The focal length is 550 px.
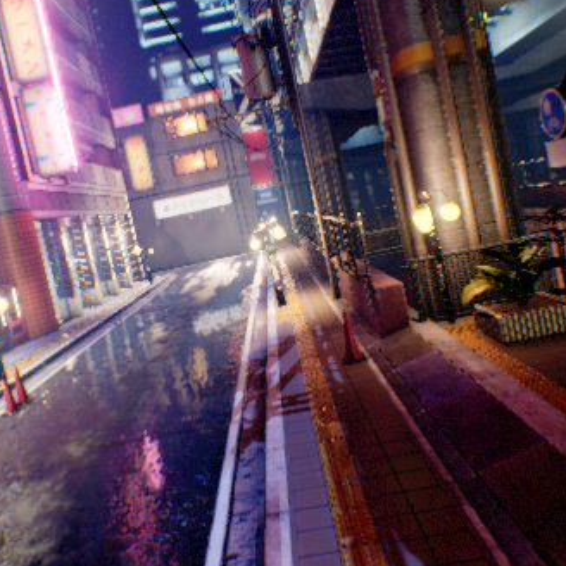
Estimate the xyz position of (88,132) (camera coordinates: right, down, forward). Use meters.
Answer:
(-10.20, -7.91, 27.58)

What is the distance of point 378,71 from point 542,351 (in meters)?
6.34

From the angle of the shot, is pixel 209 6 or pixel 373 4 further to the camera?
pixel 209 6

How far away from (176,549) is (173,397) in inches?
187

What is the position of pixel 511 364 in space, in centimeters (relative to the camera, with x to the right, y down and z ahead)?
(283, 100, 729)

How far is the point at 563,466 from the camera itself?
478 centimetres

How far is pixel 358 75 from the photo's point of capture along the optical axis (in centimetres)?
3077

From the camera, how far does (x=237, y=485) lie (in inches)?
248

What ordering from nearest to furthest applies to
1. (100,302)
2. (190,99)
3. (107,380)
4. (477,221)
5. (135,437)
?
(135,437) < (477,221) < (107,380) < (100,302) < (190,99)

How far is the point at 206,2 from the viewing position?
67503 millimetres

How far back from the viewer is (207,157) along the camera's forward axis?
143 feet

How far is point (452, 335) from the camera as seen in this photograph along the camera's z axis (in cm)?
901

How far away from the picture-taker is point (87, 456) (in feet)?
26.1

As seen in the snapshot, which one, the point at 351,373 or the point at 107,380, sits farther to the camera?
the point at 107,380

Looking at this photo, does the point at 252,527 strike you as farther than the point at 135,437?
No

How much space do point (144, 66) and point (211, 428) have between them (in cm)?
6942

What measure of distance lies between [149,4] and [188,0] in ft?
16.8

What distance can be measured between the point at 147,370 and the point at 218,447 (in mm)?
5331

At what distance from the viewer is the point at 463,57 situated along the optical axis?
10.2m

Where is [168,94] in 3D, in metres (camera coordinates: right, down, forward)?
(-15.02, -24.49, 68.88)

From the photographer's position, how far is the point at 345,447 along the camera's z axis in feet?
20.5

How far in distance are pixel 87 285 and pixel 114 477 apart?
19584 millimetres

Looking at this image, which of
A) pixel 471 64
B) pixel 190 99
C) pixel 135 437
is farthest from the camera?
pixel 190 99
